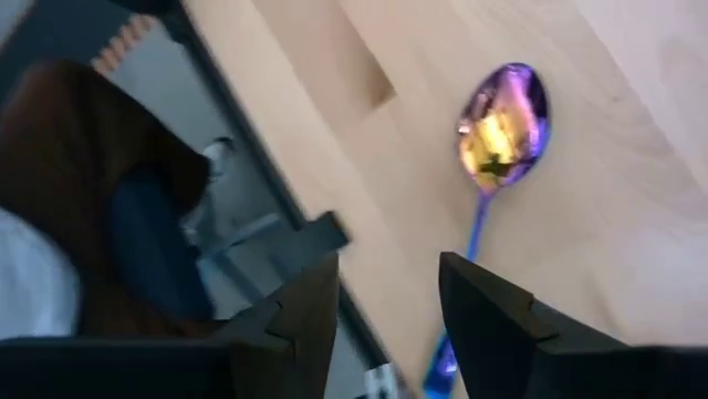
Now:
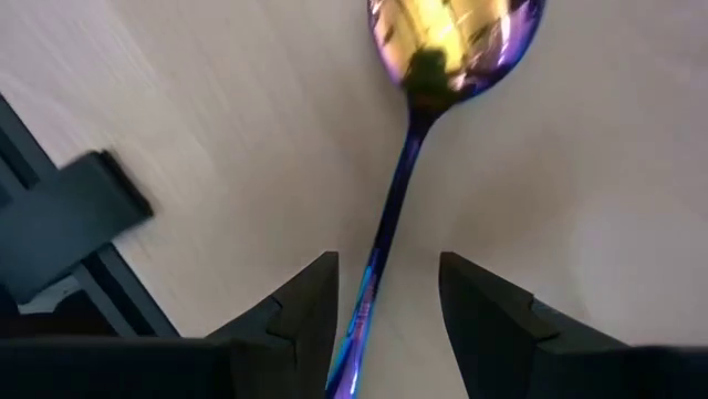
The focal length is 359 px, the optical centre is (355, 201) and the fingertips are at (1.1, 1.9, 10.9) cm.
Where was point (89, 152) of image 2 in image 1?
[326, 212]
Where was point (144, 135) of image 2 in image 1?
[350, 203]
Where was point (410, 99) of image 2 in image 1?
[479, 185]
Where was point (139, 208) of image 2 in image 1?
[346, 239]
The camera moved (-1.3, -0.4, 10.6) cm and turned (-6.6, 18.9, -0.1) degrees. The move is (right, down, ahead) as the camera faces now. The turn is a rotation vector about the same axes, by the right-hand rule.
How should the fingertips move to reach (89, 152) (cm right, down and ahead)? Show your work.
In image 1: (326, 212)
Lens distortion: small
Corrected for the turn = (326, 212) rotated by (6.6, -18.9, 0.1) degrees = (198, 169)
Disparity in x = 198 - 89 = 109 px
Pixels from centre = 198 - 355 = -157 px
Depth = (focal length · move right - pixels from centre · move ahead) / disparity = (359 · (-1.3) - (-157) · 10.6) / 109 = (-466.7 - (-1664.2)) / 109 = 1197.5 / 109 = 11.0 cm
Right of the camera = (x - centre x) · depth / focal length = (89 - 355) · 11.0 / 359 = -8.2 cm
Down from the camera = (y - centre y) · depth / focal length = (152 - 201) · 11.0 / 359 = -1.5 cm
From the fingertips = (right, down, depth) - fingertips = (-8.2, -1.5, 11.0) - (1.1, 1.9, 10.9) = (-9.3, -3.4, 0.1) cm
Between the fingers? no
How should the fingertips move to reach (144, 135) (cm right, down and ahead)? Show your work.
In image 1: (350, 203)
Lens distortion: small
Corrected for the turn = (350, 203) rotated by (6.6, -18.9, 0.1) degrees = (226, 160)
Disparity in x = 226 - 144 = 82 px
Pixels from centre = 226 - 355 = -129 px
Depth = (focal length · move right - pixels from centre · move ahead) / disparity = (359 · (-1.3) - (-129) · 10.6) / 82 = (-466.7 - (-1367.4)) / 82 = 900.7 / 82 = 11.0 cm
Right of the camera = (x - centre x) · depth / focal length = (144 - 355) · 11.0 / 359 = -6.5 cm
Down from the camera = (y - centre y) · depth / focal length = (135 - 201) · 11.0 / 359 = -2.0 cm
From the fingertips = (right, down, depth) - fingertips = (-6.5, -2.0, 11.0) - (1.1, 1.9, 10.9) = (-7.6, -3.9, 0.1) cm
Between the fingers? no
